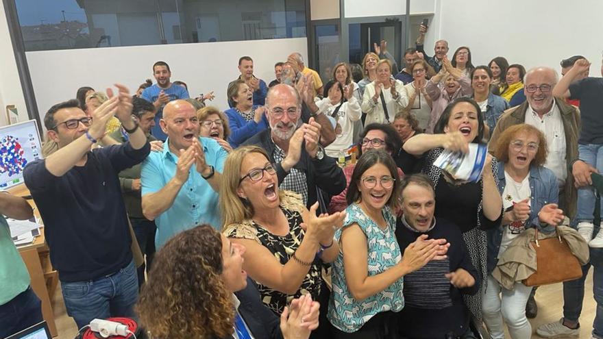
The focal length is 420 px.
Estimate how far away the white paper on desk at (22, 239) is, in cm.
302.0
